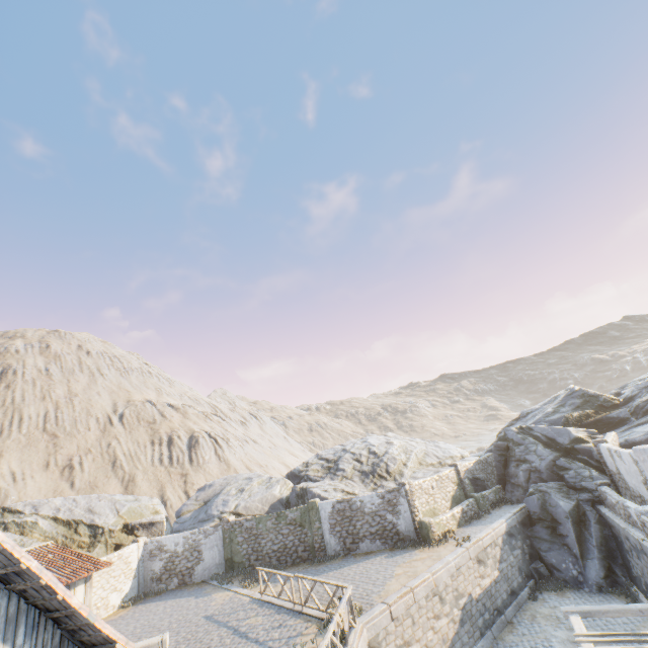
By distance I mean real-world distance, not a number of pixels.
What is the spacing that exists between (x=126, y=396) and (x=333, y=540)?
60874mm

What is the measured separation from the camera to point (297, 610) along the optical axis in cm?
1345

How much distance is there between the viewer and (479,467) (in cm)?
2539

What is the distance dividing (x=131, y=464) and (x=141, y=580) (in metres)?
29.4

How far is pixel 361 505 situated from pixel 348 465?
29.2 feet

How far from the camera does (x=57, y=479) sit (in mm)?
40406

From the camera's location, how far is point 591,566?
54.3 ft

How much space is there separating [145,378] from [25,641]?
273 feet

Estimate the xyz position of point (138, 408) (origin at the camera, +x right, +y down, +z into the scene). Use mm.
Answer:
(-34335, 15624, 59875)

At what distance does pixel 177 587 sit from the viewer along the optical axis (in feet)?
67.7

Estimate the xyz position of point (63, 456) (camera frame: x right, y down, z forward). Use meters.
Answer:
(-35.76, 18.12, 44.44)

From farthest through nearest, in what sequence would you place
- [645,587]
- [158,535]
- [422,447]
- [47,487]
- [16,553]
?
[47,487] → [422,447] → [158,535] → [645,587] → [16,553]

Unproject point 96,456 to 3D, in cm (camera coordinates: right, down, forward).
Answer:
(-3225, 1875, 4597)

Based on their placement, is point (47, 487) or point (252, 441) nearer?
point (47, 487)

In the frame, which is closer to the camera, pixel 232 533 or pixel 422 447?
pixel 232 533

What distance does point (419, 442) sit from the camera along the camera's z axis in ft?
115

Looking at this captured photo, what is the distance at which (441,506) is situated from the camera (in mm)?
20875

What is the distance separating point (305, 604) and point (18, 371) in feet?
230

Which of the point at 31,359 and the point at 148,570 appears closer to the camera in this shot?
the point at 148,570

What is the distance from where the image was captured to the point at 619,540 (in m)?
16.1

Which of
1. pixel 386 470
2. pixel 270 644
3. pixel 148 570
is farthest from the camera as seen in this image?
pixel 386 470

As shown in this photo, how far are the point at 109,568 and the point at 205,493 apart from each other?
9460mm

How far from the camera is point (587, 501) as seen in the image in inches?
722
